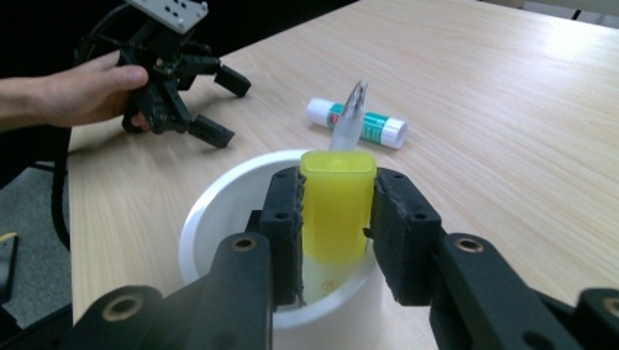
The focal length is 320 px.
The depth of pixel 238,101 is 390 mm.
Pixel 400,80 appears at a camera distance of 362 mm.
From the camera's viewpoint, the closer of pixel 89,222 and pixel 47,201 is pixel 89,222.
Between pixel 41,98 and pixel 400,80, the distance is 362 mm.
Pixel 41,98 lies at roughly 293 mm from the camera.
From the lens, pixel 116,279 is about 238 mm away.
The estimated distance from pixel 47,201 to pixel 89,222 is 1456 mm.
